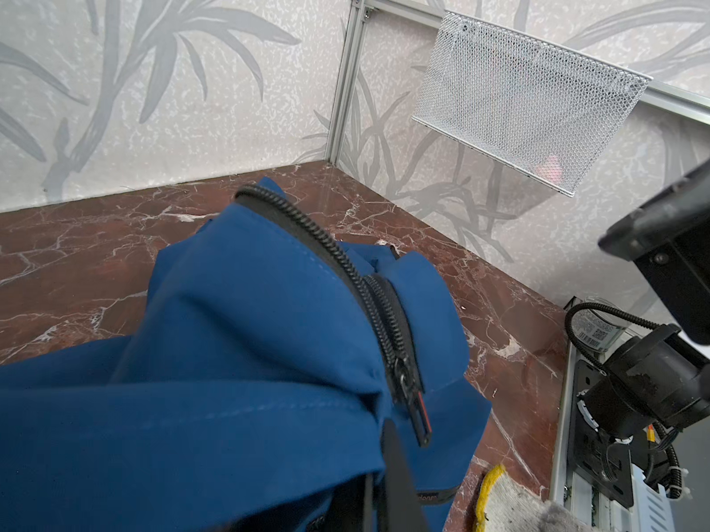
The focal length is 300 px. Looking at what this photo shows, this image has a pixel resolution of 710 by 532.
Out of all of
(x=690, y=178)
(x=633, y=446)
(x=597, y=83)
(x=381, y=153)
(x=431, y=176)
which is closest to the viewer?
(x=690, y=178)

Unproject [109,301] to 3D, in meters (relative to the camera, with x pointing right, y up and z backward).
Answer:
(-0.277, -0.038, -0.360)

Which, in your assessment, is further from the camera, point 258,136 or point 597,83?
point 258,136

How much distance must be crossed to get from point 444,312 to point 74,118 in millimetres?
591

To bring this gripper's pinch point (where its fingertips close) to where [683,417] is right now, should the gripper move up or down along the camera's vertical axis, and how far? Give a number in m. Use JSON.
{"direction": "down", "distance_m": 0.098}

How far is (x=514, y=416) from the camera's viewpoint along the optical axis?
0.373 m

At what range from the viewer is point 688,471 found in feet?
1.210

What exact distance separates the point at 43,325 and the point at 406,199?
714mm

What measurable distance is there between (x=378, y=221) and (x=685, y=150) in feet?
1.815

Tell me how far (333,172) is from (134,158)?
419 mm

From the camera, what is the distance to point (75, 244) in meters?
0.411

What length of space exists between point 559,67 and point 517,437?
0.575 meters

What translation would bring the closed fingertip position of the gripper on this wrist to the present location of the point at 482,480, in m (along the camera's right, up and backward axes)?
(0.128, -0.160, -0.210)

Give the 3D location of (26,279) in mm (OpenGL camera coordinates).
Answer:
(-362, -13, -357)

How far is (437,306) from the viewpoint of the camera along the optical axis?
13.0cm

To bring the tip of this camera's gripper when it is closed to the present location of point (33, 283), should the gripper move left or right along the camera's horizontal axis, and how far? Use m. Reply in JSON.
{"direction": "left", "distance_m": 0.359}

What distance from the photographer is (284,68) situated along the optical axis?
0.666m

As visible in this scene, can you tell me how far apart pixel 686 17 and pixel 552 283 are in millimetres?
466

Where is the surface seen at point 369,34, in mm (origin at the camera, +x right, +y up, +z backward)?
(39, 533, -729)

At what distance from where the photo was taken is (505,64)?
55.9 cm

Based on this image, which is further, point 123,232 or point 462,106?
point 462,106

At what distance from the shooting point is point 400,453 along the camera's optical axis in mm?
75

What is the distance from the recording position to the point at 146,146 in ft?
1.782

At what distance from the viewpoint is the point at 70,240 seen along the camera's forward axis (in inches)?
16.29

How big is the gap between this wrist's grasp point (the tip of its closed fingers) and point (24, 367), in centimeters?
34.1

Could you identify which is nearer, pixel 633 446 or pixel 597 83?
pixel 633 446

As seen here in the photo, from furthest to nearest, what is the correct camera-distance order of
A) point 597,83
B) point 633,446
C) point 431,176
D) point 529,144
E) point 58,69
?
1. point 431,176
2. point 529,144
3. point 597,83
4. point 58,69
5. point 633,446
